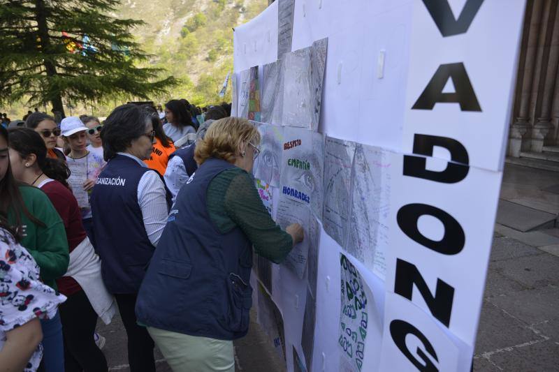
Operator: how wide would u say the woman in navy blue vest seen at (211, 253) is
Answer in m.
Robot: 0.43 metres.
Operator: Tell me the actual length of the handwritten note on paper seen at (369, 208). Answer in m.
Robot: 0.35 metres.
Operator: distance camera the khaki trousers seen at (193, 352)
Answer in m.
Robot: 1.77 metres.
Operator: Sanity check: how long is the navy blue jacket seen at (198, 269) really in m?
Robot: 0.61 metres.
